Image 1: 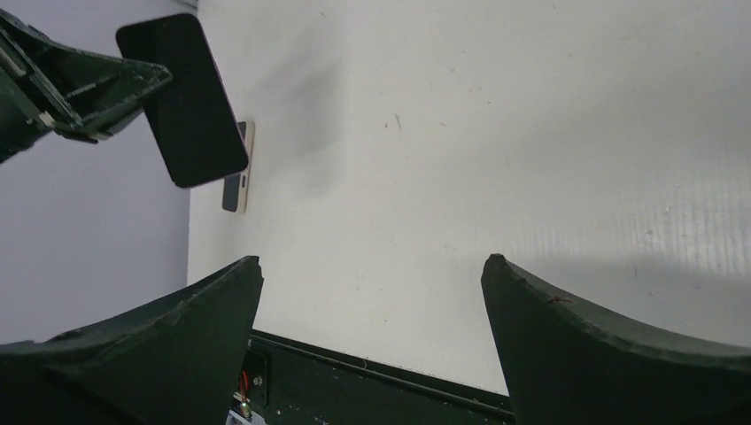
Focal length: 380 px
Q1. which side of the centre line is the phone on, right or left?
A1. Left

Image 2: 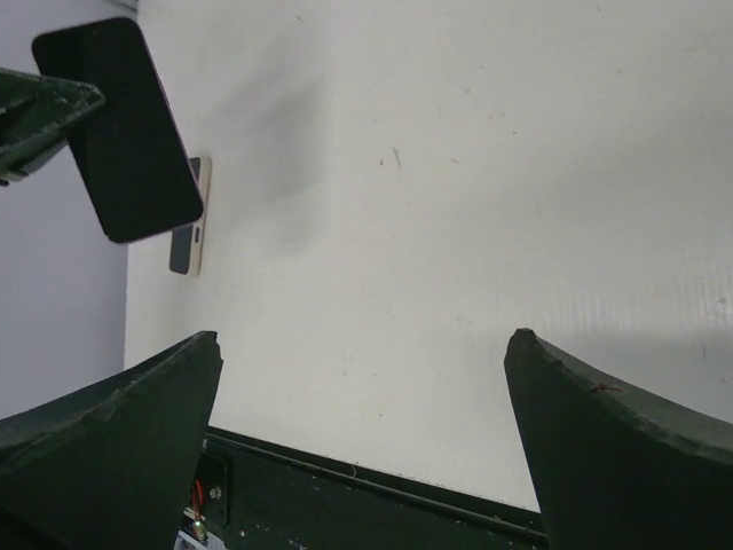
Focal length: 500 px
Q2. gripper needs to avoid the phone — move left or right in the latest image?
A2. Right

